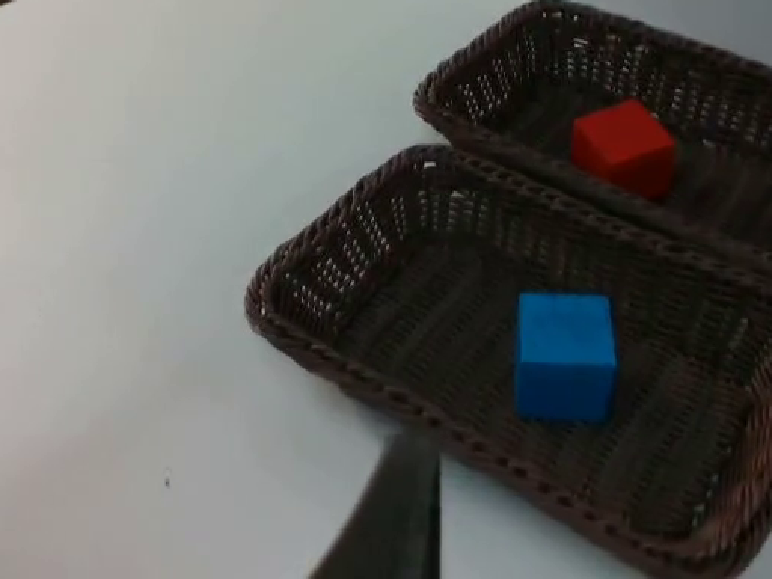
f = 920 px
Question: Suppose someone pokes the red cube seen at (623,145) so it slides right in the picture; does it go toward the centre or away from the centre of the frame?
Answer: away from the centre

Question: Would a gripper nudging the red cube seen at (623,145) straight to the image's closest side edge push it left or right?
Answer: right

